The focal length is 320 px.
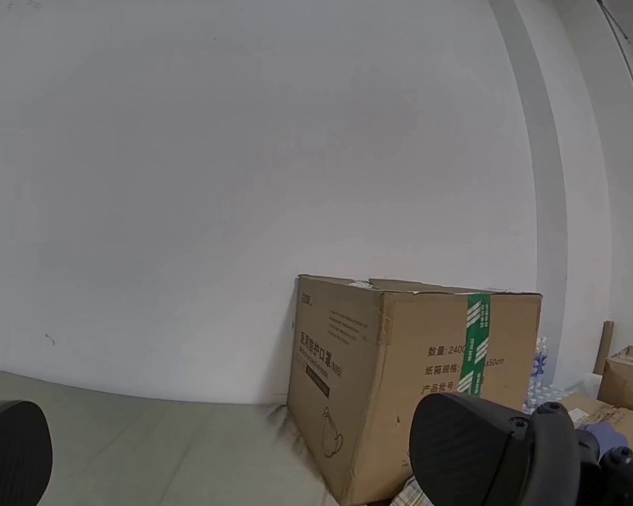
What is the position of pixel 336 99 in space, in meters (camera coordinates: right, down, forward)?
(0.107, -0.627, 1.249)

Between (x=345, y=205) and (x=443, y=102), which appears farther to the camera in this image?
(x=443, y=102)

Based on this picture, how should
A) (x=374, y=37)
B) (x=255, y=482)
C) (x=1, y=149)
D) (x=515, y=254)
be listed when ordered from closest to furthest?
(x=255, y=482)
(x=1, y=149)
(x=374, y=37)
(x=515, y=254)

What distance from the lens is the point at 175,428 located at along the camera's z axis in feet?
2.67

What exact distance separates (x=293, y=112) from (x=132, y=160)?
2.114 ft

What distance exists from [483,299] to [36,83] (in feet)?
5.58

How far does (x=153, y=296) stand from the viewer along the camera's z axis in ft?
3.34

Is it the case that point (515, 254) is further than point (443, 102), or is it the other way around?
point (515, 254)

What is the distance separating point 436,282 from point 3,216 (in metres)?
1.81

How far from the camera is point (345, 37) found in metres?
1.27

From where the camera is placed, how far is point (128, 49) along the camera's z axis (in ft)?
3.22

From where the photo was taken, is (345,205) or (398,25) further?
(398,25)

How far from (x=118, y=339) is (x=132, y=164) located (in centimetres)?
64.6

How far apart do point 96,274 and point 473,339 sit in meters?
1.16

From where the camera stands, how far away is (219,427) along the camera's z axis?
2.895ft

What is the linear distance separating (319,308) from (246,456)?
0.47 metres

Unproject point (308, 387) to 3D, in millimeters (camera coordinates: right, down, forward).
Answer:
(-11, 412, 946)

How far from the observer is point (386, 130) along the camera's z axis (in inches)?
51.82

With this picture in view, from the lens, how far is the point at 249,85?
1138 millimetres

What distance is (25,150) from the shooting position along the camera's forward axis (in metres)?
0.84

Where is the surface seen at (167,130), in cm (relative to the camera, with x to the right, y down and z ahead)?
(-53.2, -45.7, 103.8)

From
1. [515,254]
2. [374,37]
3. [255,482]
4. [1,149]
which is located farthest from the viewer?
[515,254]

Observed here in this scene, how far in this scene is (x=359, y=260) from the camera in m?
1.27
